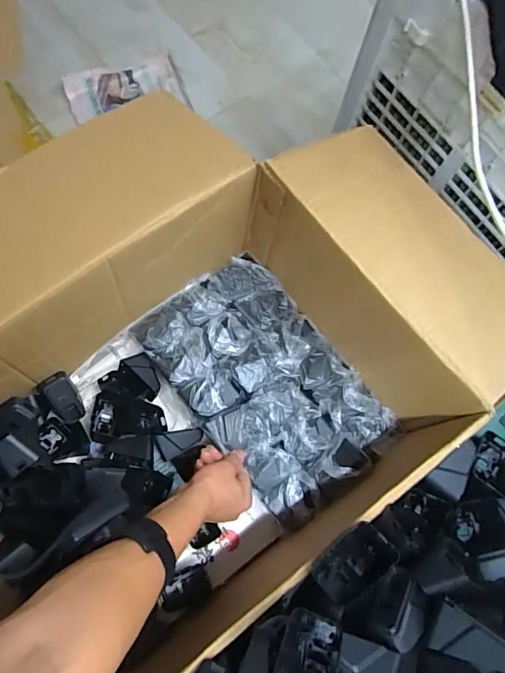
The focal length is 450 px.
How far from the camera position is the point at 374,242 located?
20.68 inches

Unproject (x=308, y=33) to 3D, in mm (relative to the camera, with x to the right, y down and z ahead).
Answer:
(166, -977, 1656)

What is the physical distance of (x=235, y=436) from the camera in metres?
0.593

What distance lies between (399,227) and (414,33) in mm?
243

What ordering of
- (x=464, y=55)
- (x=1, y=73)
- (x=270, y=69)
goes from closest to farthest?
(x=464, y=55) → (x=1, y=73) → (x=270, y=69)

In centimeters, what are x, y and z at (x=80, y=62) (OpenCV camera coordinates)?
(-58.7, -89.6, 158.3)

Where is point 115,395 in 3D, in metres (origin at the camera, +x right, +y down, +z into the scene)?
(-0.207, 0.091, 0.644)

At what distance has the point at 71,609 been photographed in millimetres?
277

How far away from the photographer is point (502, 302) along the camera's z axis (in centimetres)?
52.9

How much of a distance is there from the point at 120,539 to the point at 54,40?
1777 mm

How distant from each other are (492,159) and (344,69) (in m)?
1.207

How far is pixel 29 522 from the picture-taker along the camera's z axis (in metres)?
0.482

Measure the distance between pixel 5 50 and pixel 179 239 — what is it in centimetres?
88.0

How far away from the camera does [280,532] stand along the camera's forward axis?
607 mm

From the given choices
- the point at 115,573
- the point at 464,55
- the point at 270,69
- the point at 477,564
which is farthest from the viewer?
the point at 270,69

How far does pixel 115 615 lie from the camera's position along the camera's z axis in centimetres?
28.9

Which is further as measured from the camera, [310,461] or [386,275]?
[310,461]

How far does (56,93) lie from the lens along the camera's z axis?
152.4 cm

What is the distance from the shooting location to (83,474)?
550 mm

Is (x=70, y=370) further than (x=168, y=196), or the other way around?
(x=70, y=370)

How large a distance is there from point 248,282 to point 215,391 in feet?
0.561

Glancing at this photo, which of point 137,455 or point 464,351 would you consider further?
point 137,455

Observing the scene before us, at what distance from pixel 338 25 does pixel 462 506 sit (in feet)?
5.573
